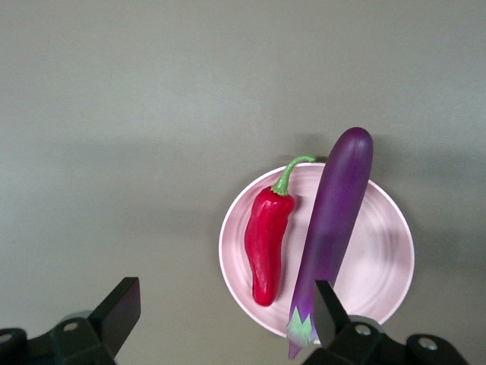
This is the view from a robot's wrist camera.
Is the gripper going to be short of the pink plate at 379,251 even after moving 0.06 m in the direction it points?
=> yes
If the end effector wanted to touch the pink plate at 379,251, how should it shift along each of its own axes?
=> right: 0.152 m; down: 0.020 m; forward: 0.146 m
